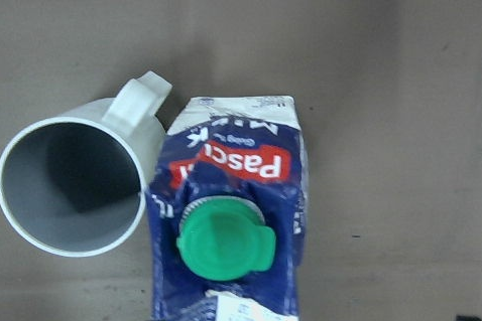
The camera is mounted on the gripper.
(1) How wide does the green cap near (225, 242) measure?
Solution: 35 mm.
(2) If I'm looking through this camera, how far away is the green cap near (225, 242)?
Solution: 170 mm.
